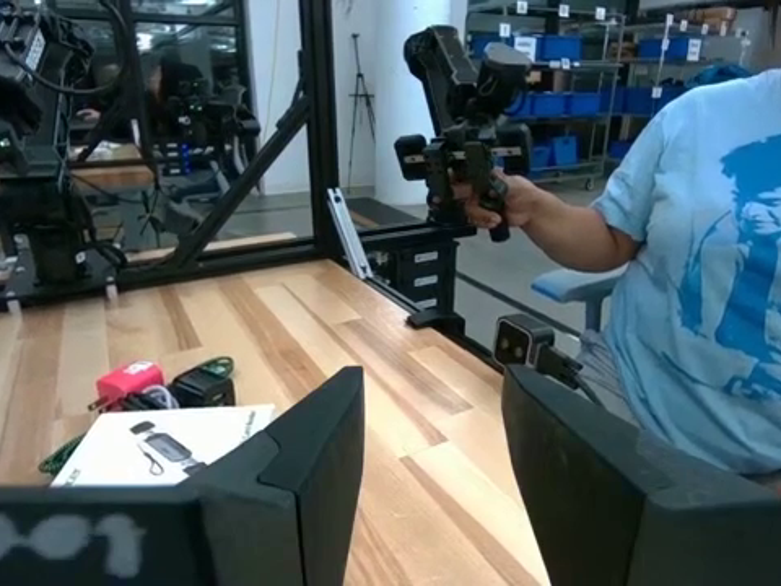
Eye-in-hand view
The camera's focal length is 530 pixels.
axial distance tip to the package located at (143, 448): 161 mm.
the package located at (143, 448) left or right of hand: Left.
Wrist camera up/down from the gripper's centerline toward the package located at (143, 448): Down.
